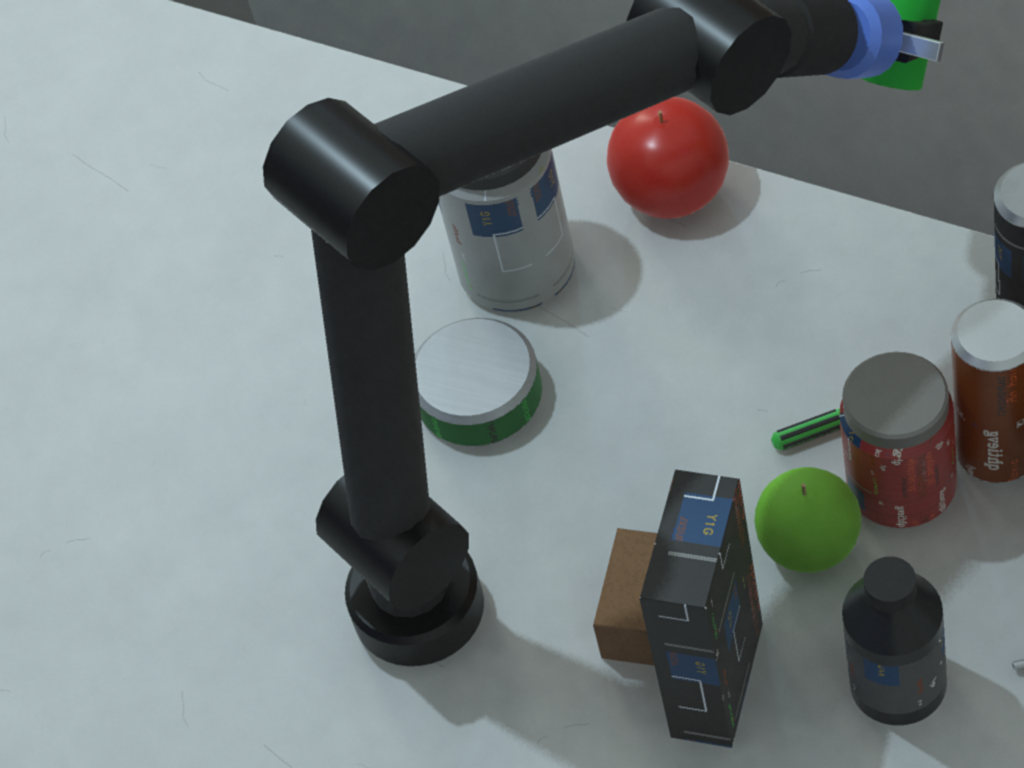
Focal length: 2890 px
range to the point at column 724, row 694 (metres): 1.70
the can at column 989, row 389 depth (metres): 1.74
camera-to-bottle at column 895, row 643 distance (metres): 1.67
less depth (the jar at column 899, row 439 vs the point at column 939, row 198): jar at column 899, row 439
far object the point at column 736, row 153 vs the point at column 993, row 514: point at column 736, row 153
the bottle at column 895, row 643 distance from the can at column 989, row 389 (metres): 0.17
